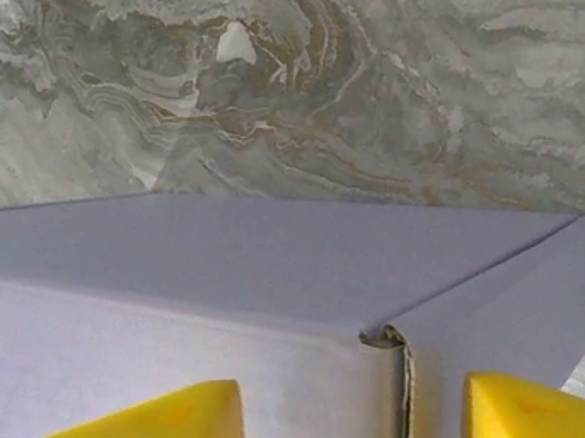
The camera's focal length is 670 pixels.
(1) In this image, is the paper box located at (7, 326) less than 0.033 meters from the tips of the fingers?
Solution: No
